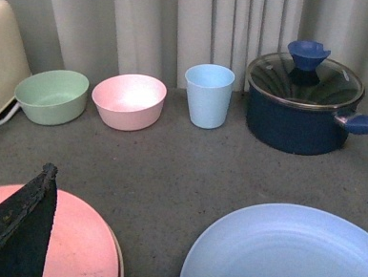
Is the pink plate seen at (66, 265) further left than the gripper is?
Yes.
Robot: what's my move to the light blue plate seen at (293, 270) in my own frame, on all axes? Give it in cm. A rough figure will do.
Right: 11 cm; down: 27 cm; forward: 17 cm.
Based on the hand-eye camera, up or down to aim at the pink plate seen at (66, 265)?
Down.
